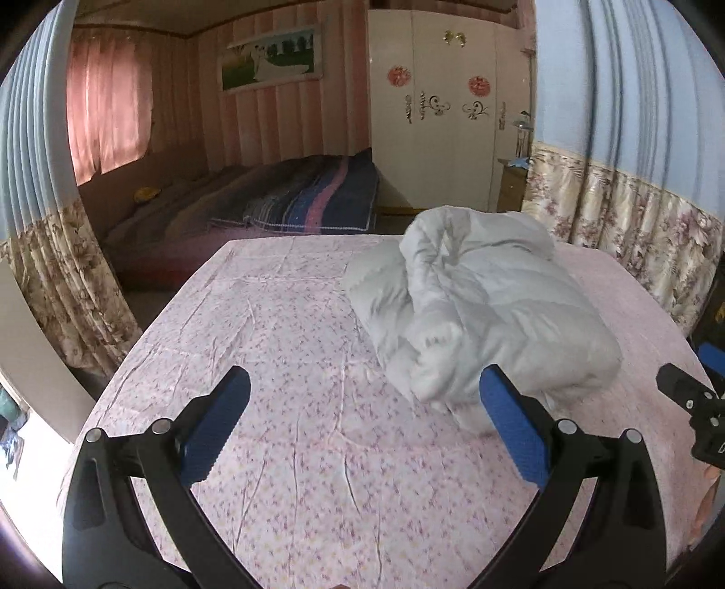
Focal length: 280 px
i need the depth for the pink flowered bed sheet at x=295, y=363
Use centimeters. 32.0 centimeters
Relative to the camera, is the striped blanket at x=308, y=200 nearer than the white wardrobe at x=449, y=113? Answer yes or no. yes
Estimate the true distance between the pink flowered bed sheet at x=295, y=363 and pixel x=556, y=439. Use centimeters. 29.8 centimeters
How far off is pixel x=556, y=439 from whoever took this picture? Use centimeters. 6.0 centimeters
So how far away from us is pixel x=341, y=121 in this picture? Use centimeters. 271.2 centimeters
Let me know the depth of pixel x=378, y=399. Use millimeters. 277 millimeters
